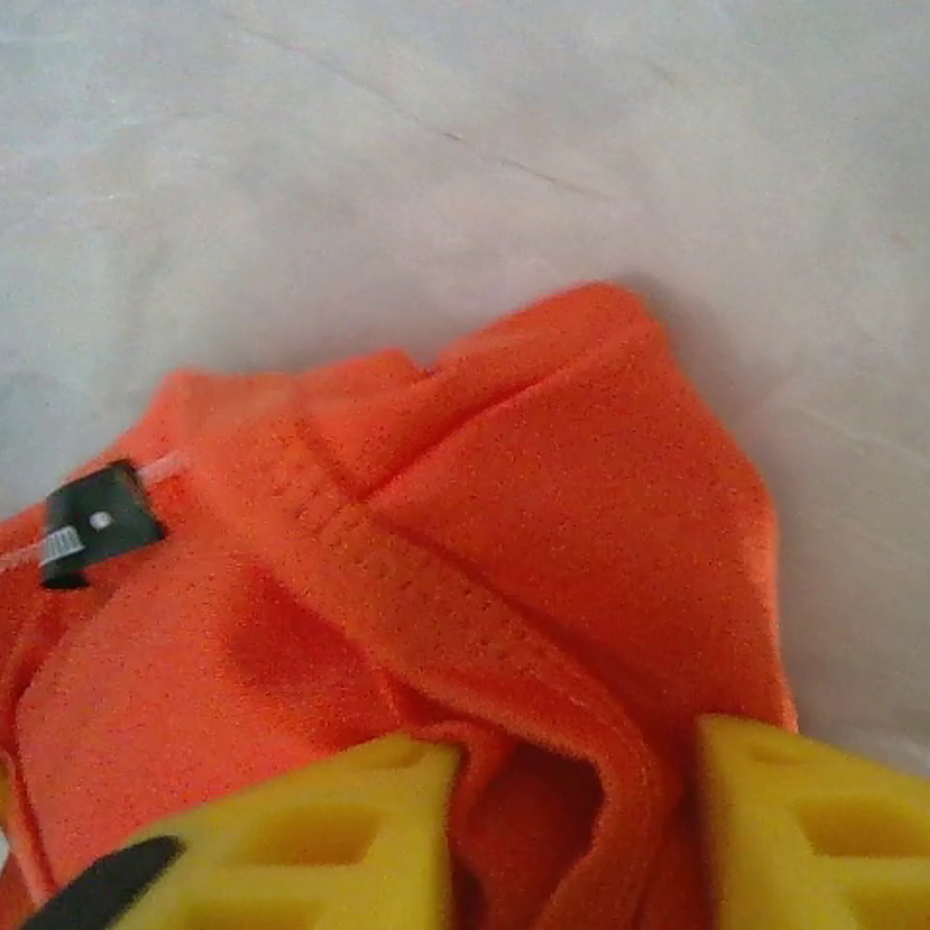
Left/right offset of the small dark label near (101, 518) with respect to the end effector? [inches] left 3.2 inches
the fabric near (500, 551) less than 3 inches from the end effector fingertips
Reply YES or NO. YES
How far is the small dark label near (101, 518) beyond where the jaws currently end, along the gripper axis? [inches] 1.7 inches
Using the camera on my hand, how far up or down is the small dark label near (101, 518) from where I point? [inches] up 0.3 inches
